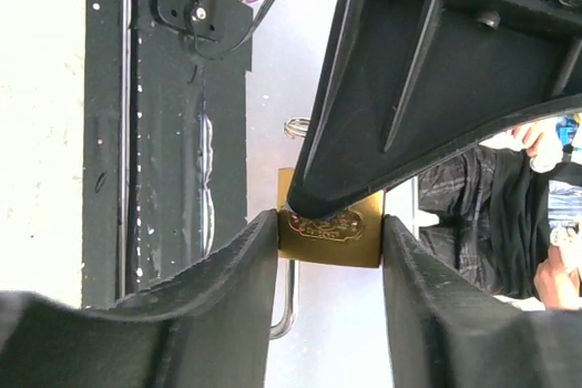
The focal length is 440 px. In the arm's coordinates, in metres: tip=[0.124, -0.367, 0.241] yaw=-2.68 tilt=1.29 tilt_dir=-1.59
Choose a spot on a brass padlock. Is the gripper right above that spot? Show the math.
Brass padlock: pixel (328, 225)
Going straight down, the gripper lands at: (30, 222)
Gap right in the image ≈ -0.010 m, after correcting for the viewing angle (in raw pixels, the point is right of the landing spot)
Gap up in the image ≈ 0.000 m
Image right, in the arm's axes = (cos(yaw), sin(yaw)) = (cos(-2.68), sin(-2.68)) = (-0.895, -0.445)
Image up, in the arm's axes = (-sin(yaw), cos(yaw)) = (0.445, -0.895)
Move = gap right × image right + gap up × image up = -0.010 × (-0.895, -0.445) + 0.000 × (0.445, -0.895) = (0.009, 0.004) m
Goal = tip + move = (0.124, -0.367) + (0.009, 0.004) = (0.133, -0.363) m
Length of the move = √(0.009² + 0.004²) = 0.010 m
Lined up (within 0.02 m)? 0.010 < 0.02, so yes
